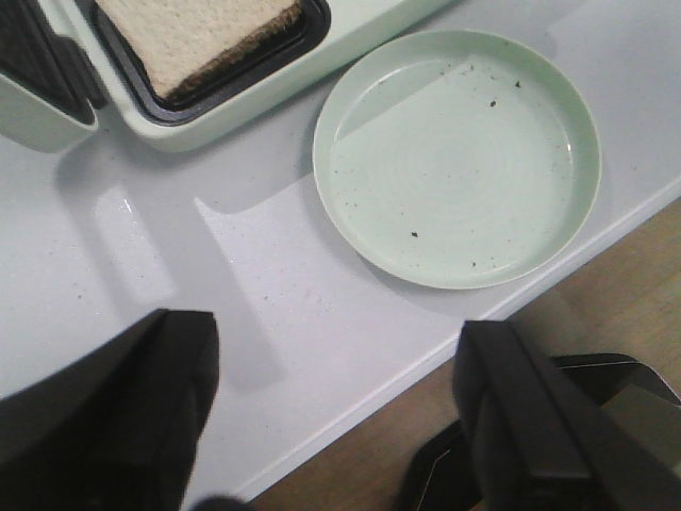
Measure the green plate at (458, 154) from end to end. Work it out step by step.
True size ≈ 18.5 cm
Edges: (314, 159), (599, 159)
Apparent size = 599 - 314 = 285 px
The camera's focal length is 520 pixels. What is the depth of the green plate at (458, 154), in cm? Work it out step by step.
Depth = focal length × true size / apparent size = 520 × 18.5 / 285 = 33.8 cm
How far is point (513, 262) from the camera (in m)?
0.334
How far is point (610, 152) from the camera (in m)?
0.357
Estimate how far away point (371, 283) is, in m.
0.343
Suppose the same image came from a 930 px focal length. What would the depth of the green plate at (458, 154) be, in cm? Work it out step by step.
Depth = focal length × true size / apparent size = 930 × 18.5 / 285 = 60.4 cm
